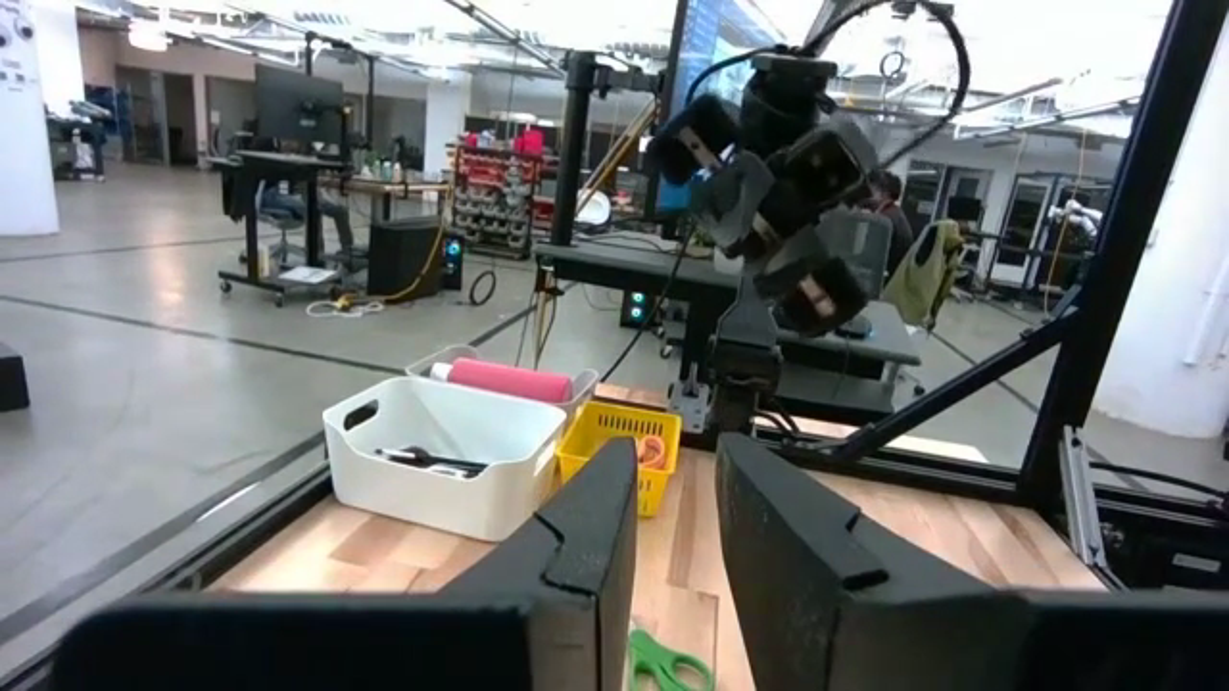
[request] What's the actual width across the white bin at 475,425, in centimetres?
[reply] 20.2cm wide.
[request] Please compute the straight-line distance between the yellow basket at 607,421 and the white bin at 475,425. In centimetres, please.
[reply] Estimated: 15.0cm.
